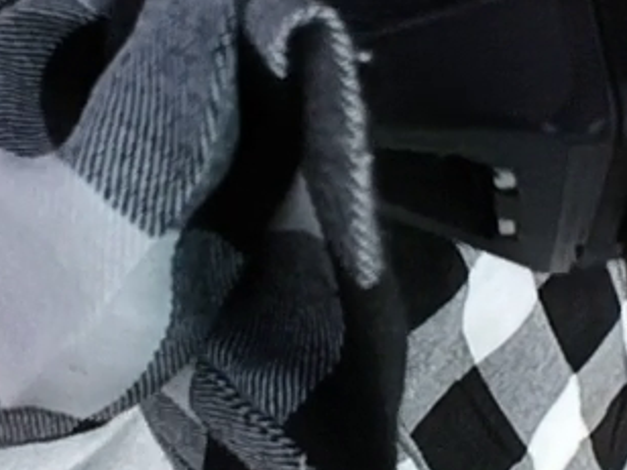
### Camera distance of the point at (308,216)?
8.4 cm.

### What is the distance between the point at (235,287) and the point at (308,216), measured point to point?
About 1.5 cm.

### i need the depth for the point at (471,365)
Maybe 21.3 cm.

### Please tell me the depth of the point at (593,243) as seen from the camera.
Its depth is about 10.1 cm.

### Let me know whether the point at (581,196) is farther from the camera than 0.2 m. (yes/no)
no

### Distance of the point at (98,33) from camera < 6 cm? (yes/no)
no

